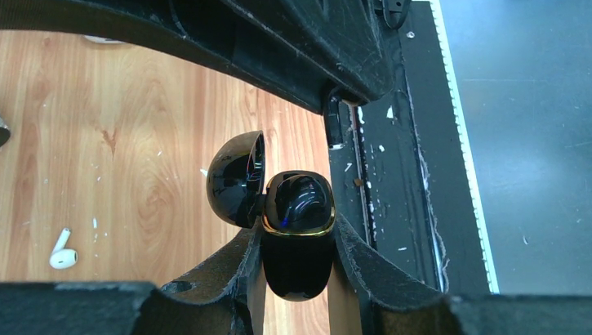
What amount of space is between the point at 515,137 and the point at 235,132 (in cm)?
32.5

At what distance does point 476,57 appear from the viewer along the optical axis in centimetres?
43.3

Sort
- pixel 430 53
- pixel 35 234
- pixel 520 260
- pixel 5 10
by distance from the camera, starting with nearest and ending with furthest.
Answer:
pixel 5 10 < pixel 35 234 < pixel 520 260 < pixel 430 53

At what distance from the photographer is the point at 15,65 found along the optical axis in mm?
319

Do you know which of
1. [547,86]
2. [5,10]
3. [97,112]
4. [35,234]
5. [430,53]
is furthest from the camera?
[547,86]

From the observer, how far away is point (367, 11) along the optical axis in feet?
0.373

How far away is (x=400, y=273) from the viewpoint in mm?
86

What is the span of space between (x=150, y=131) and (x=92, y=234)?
0.101 m

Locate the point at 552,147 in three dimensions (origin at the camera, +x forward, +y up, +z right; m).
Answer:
(0.418, 0.024, 0.310)

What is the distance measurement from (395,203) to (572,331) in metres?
0.336

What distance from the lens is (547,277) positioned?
36.9cm

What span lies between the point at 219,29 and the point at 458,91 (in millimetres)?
374

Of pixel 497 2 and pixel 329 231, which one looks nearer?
pixel 329 231

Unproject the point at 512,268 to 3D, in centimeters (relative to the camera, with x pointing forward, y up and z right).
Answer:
(36.2, -10.6, 22.8)

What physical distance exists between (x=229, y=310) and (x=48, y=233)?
0.991ft

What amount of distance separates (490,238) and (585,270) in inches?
4.90

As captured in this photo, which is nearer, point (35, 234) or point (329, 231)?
point (329, 231)

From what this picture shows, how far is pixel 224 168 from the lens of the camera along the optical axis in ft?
0.345

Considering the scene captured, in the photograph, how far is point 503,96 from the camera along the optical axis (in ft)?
1.394

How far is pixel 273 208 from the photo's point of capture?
0.103 m

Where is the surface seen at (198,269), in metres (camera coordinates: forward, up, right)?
(0.087, -0.025, -0.024)

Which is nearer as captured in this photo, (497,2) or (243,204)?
(243,204)

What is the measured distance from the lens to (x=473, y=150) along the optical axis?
0.393 metres
